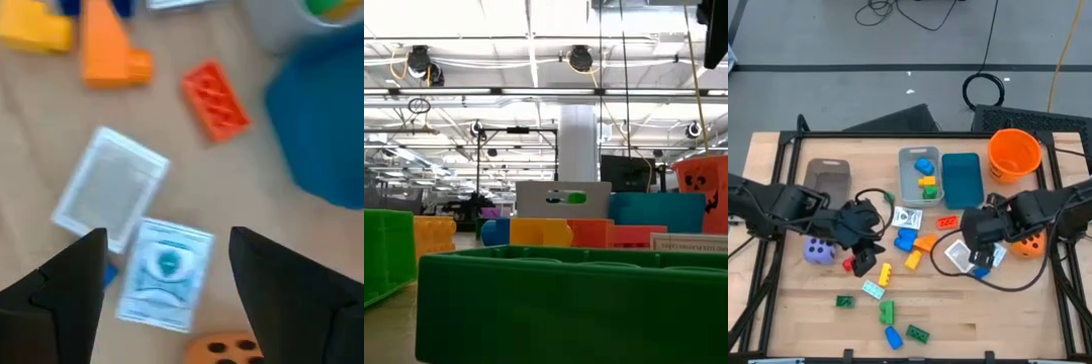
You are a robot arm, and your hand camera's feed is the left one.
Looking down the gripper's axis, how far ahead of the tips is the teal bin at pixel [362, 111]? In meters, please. 0.210
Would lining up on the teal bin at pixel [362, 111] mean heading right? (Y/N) Y
